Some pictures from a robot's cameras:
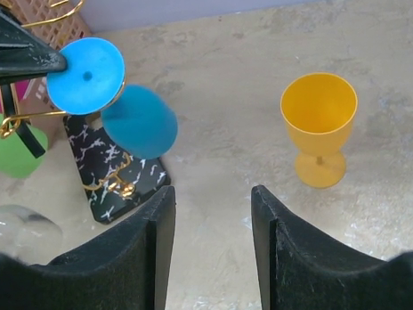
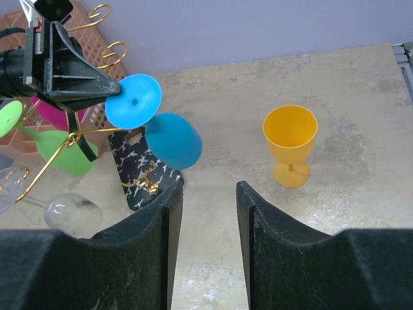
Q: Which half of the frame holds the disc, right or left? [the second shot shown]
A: left
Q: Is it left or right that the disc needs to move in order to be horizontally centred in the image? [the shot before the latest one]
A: right
